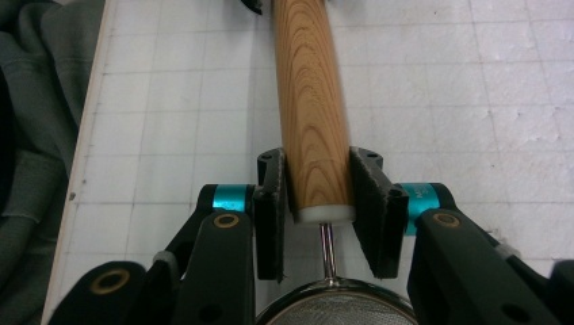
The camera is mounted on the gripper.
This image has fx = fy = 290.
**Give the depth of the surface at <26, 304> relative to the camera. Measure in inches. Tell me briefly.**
In camera coordinates, the surface at <26, 304> has a depth of 7.7in.

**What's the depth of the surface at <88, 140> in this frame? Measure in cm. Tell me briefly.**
The z-distance from the camera to the surface at <88, 140> is 12.5cm.

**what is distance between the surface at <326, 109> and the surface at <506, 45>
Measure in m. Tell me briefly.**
Measured in 3D, the distance from the surface at <326, 109> to the surface at <506, 45> is 0.090m.

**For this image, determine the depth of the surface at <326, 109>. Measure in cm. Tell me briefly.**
From the lens, the surface at <326, 109> is about 9.9cm away.

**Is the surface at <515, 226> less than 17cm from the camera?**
Yep.

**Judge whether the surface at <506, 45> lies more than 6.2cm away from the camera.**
Yep.

